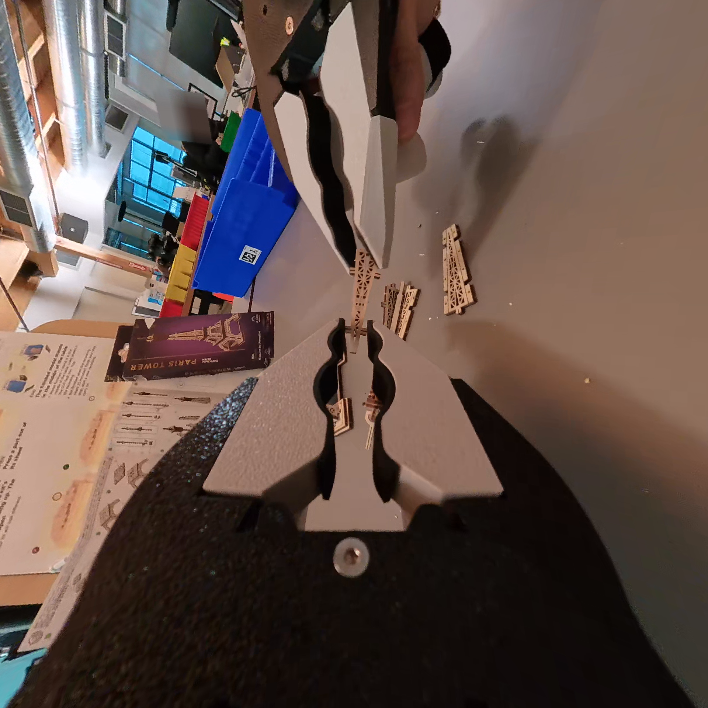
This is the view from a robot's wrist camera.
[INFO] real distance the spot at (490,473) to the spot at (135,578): 7.1 centimeters
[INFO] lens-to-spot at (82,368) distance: 41.7 centimeters
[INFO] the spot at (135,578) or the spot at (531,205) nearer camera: the spot at (135,578)
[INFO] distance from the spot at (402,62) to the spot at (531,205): 9.1 centimeters
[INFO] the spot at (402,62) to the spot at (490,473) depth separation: 7.0 centimeters
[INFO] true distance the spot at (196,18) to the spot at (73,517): 711.1 centimeters
